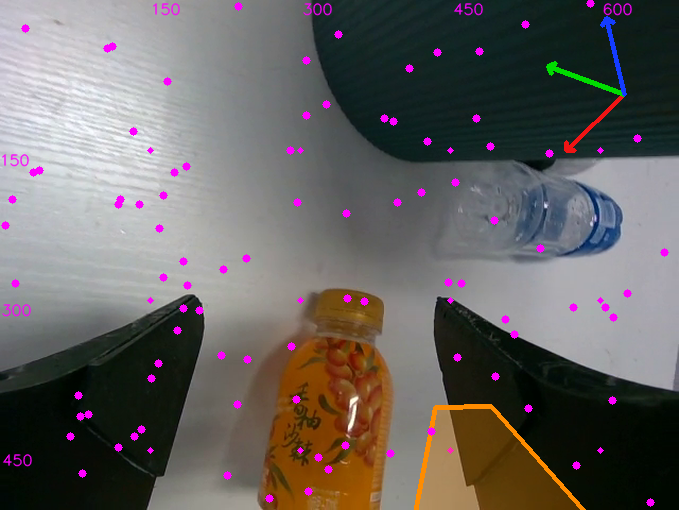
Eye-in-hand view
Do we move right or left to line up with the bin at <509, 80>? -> right
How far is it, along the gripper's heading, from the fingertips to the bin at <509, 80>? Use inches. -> 2.8
